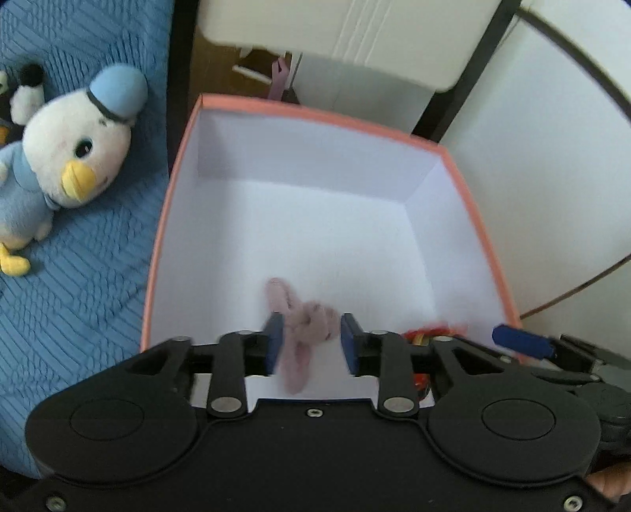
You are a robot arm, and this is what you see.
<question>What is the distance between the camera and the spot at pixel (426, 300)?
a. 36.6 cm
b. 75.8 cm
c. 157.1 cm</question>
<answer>a</answer>
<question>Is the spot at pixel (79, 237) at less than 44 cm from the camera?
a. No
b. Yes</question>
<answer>b</answer>
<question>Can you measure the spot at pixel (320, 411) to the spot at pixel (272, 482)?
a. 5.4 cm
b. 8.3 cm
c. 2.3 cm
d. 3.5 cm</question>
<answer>c</answer>
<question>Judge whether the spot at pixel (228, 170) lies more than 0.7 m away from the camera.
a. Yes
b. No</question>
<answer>b</answer>
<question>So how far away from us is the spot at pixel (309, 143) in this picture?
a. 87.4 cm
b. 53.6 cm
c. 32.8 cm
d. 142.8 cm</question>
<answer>c</answer>
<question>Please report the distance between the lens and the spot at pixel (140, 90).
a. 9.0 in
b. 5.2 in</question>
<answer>a</answer>
